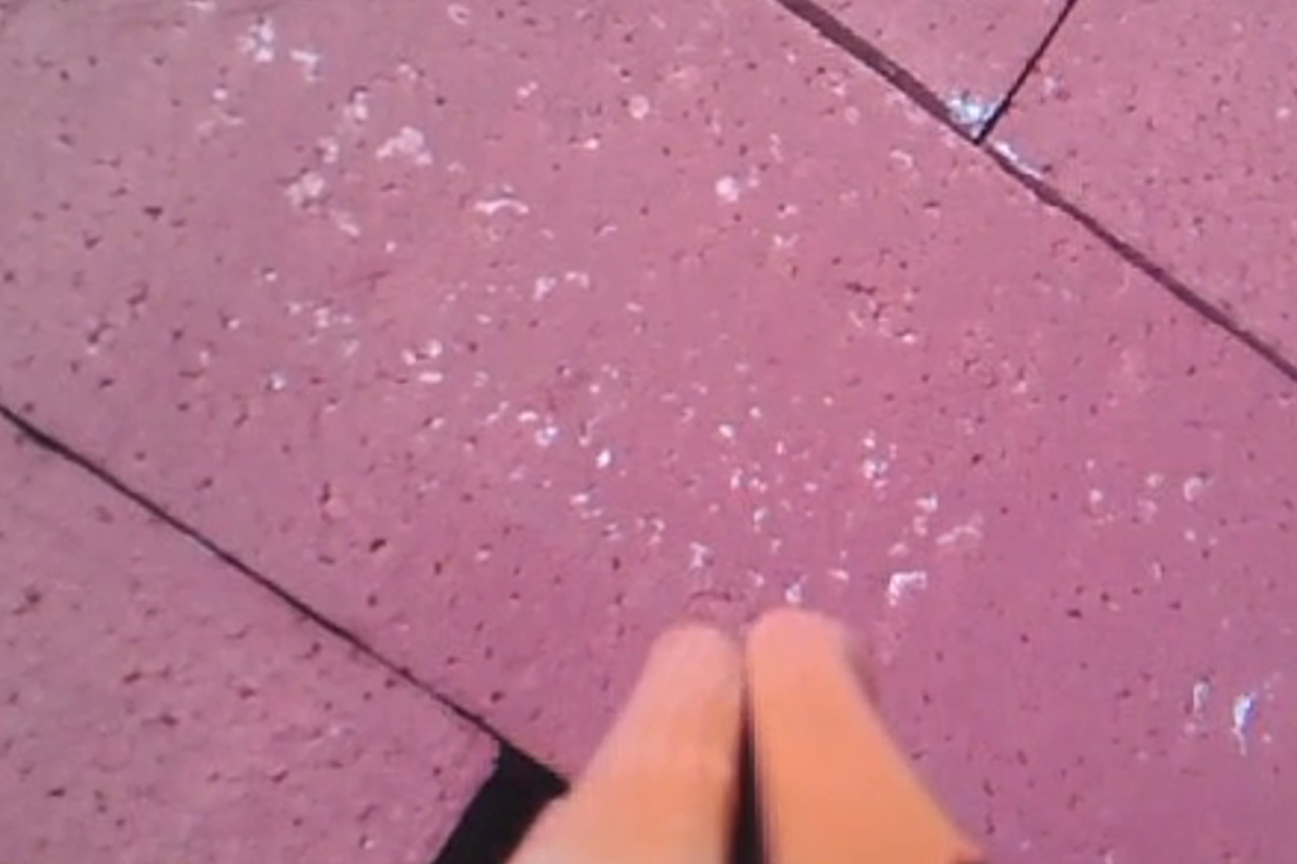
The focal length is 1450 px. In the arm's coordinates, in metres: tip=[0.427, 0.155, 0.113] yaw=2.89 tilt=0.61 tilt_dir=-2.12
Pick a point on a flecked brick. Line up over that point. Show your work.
Flecked brick: pixel (125, 806)
Spot straight below the gripper: (617, 706)
Gap right in the image ≈ -0.062 m
Gap up in the image ≈ -0.013 m
Image right, in the arm's axes = (cos(yaw), sin(yaw)) = (cos(2.89), sin(2.89)) = (-0.969, 0.249)
Image up, in the arm's axes = (-sin(yaw), cos(yaw)) = (-0.249, -0.969)
Move = gap right × image right + gap up × image up = -0.062 × (-0.969, 0.249) + (-0.013) × (-0.249, -0.969) = (0.063, -0.003) m
New position = tip + move = (0.427, 0.155) + (0.063, -0.003) = (0.490, 0.152) m
Distance to move = √(0.063² + (-0.003)²) = 0.063 m
Lined up before the move (within 0.02 m)? 0.063 ≥ 0.02, so no
